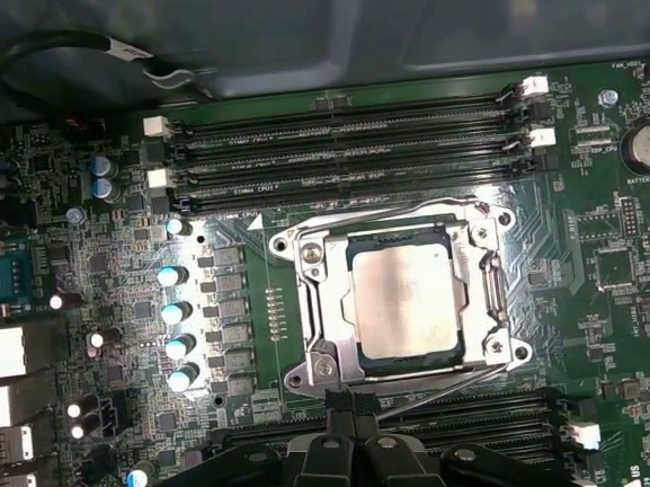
Input: Tell me if the small square silver-topped cpu would slide into a 7cm opening without touching the sides.
A) No
B) Yes
Output: B
Input: Please compute the straight-line distance between the small square silver-topped cpu at [404, 297] and the green motherboard at [594, 255].
A) 29.5cm
B) 15.9cm
C) 54.8cm
D) 8.6cm
Output: D
